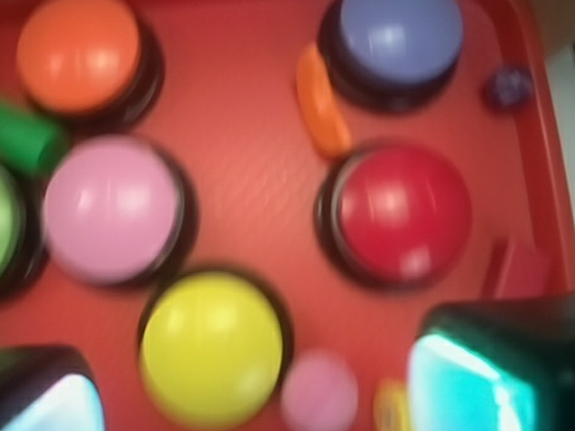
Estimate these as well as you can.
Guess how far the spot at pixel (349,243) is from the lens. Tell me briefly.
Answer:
Estimated at 22.2 cm.
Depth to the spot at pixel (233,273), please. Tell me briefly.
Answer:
Close to 22.9 cm.
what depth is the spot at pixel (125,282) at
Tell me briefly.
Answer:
About 22.4 cm.
